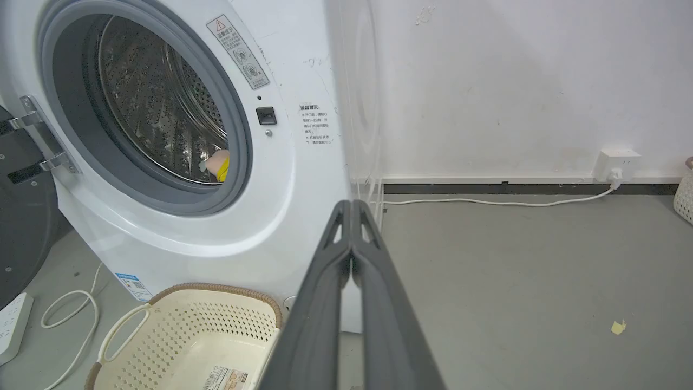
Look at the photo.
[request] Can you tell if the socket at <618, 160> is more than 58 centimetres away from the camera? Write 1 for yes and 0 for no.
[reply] 1
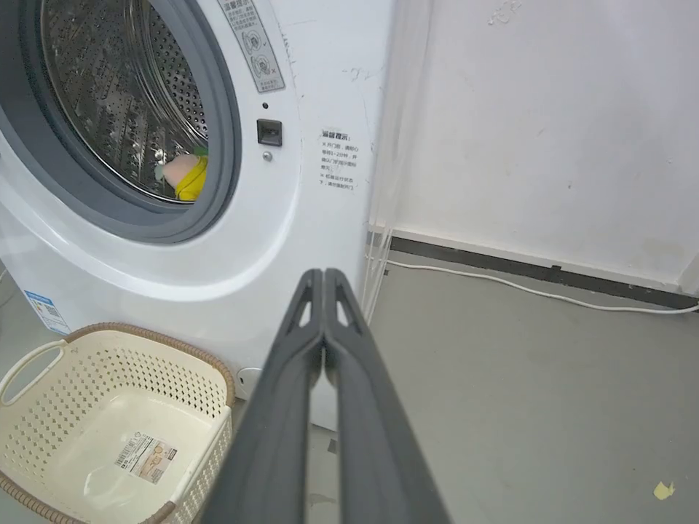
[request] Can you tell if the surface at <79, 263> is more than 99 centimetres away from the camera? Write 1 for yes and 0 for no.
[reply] 0
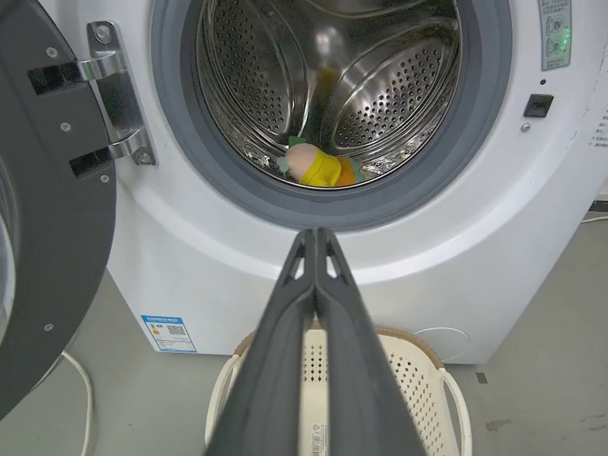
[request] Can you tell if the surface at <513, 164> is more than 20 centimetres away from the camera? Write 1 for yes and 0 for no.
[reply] 1
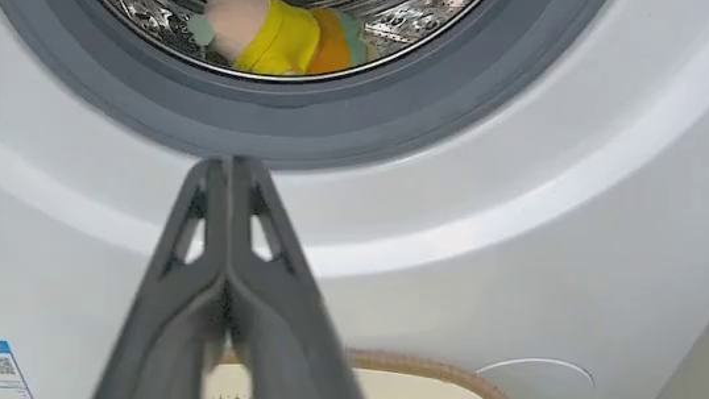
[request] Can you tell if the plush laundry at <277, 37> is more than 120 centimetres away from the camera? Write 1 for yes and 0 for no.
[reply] 0
